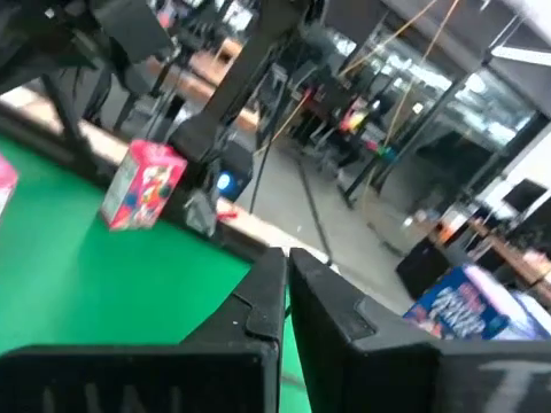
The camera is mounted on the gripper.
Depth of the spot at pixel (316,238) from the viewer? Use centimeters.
It's about 328.6 centimeters away.

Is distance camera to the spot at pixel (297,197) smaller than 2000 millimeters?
no

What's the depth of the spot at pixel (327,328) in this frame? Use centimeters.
Roughly 6.8 centimeters from the viewpoint.

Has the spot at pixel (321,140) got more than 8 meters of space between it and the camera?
no

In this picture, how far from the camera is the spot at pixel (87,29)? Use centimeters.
The spot at pixel (87,29) sits about 27.1 centimeters away.

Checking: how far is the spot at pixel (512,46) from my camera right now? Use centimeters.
Roughly 429.6 centimeters.

